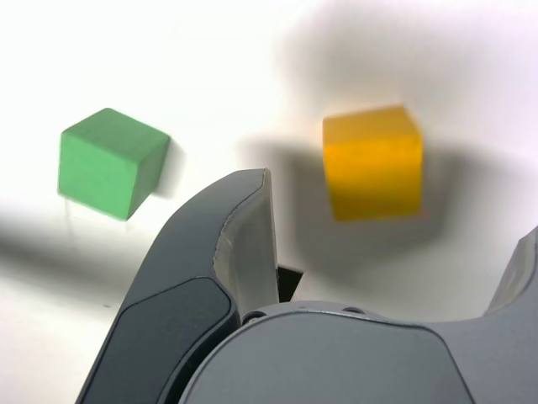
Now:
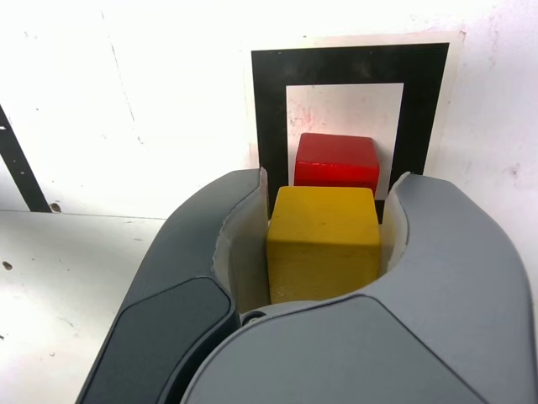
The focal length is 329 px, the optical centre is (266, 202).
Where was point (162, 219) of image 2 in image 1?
[83, 299]
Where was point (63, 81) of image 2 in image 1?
[17, 199]
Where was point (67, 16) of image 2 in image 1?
[33, 166]
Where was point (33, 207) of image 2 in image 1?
out of view
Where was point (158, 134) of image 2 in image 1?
[91, 252]
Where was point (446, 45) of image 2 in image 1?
[302, 272]
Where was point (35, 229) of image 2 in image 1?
out of view
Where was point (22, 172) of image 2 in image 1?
out of view
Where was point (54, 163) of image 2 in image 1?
out of view
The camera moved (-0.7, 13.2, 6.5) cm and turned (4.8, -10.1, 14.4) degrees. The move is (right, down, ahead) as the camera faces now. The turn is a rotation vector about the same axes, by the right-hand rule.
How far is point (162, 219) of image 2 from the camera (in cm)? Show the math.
Same point in image 1: (83, 299)
Lens distortion: small
Corrected for the turn = (83, 299) rotated by (-4.8, 10.1, -14.4) degrees = (179, 356)
Shift in y = 356 - 219 = 137 px
Pixels from centre = 356 - 202 = 154 px
Depth = (focal length * move down - pixels from centre * move ahead) / shift = (329 * 13.2 - 154 * 6.5) / 137 = (4342.8 - 1001) / 137 = 3341.8 / 137 = 24.4 cm
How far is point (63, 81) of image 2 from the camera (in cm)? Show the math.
Same point in image 1: (17, 199)
Lens distortion: small
Corrected for the turn = (17, 199) rotated by (-4.8, 10.1, -14.4) degrees = (105, 275)
Shift in y = 275 - 81 = 194 px
Pixels from centre = 275 - 202 = 73 px
Depth = (focal length * move down - pixels from centre * move ahead) / shift = (329 * 13.2 - 73 * 6.5) / 194 = (4342.8 - 474.5) / 194 = 3868.3 / 194 = 19.9 cm
